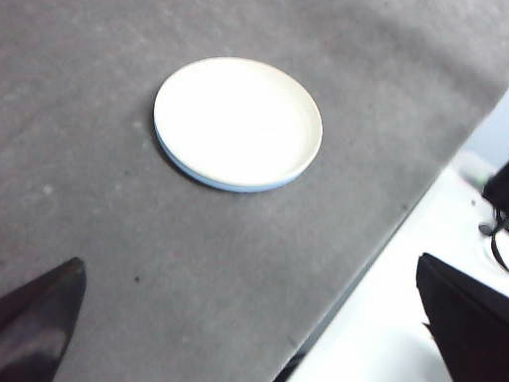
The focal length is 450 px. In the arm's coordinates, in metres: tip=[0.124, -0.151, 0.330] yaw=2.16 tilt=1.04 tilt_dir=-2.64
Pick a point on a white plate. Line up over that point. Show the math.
White plate: at (237, 122)
Going straight down, the gripper lands: below the picture
Error right in the picture ≈ 0.023 m
Error up in the picture ≈ 0.333 m
Picture right, in the arm's axes = (cos(yaw), sin(yaw)) = (cos(2.16), sin(2.16)) = (-0.556, 0.831)
Picture up, in the arm's axes = (-sin(yaw), cos(yaw)) = (-0.831, -0.556)
Move = error right × picture right + error up × picture up = 0.023 × (-0.556, 0.831) + 0.333 × (-0.831, -0.556) = (-0.290, -0.166) m
New position = tip + move = (0.124, -0.151) + (-0.290, -0.166) = (-0.166, -0.317) m
Length of the move = √((-0.290)² + (-0.166)²) = 0.334 m
Lined up before moving (within 0.02 m)? 0.334 ≥ 0.02, so no
